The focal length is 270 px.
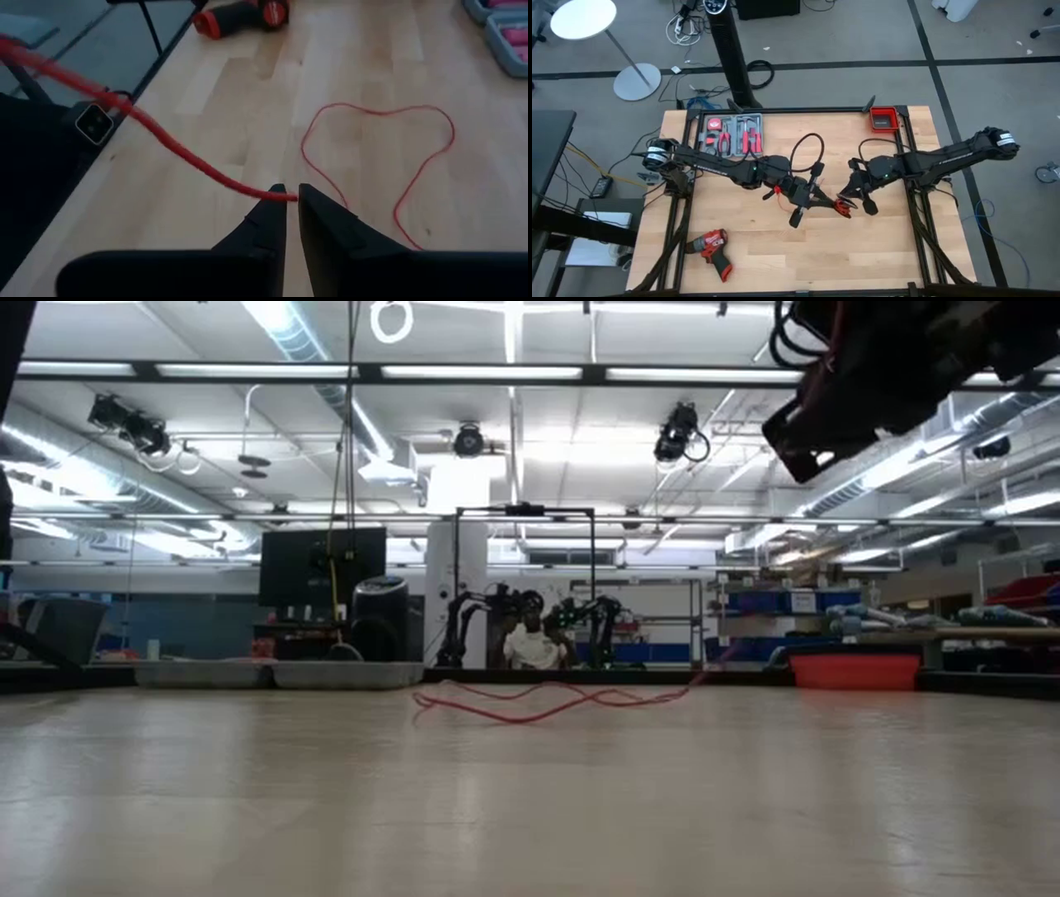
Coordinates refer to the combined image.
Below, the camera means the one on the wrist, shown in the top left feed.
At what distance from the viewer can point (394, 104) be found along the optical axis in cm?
33.6

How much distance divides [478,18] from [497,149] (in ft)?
0.816

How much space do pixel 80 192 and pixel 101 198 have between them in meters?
0.032

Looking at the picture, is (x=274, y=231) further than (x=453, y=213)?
No

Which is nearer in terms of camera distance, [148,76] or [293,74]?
[293,74]

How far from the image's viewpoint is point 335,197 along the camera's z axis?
0.885ft

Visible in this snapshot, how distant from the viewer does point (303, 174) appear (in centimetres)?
29.1

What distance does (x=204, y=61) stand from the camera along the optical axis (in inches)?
17.69

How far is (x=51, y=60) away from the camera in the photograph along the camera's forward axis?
204.9 cm

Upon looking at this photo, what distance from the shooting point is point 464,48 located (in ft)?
1.255

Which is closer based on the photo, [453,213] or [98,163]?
[453,213]

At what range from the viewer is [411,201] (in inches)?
10.14

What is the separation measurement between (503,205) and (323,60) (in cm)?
28.4

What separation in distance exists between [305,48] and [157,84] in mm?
244

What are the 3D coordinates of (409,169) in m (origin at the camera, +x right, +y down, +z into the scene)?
(0.149, 0.021, 0.278)

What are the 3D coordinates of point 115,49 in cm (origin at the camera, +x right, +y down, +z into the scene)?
(-117.0, -77.3, 205.7)

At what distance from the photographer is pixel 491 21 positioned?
1.227ft
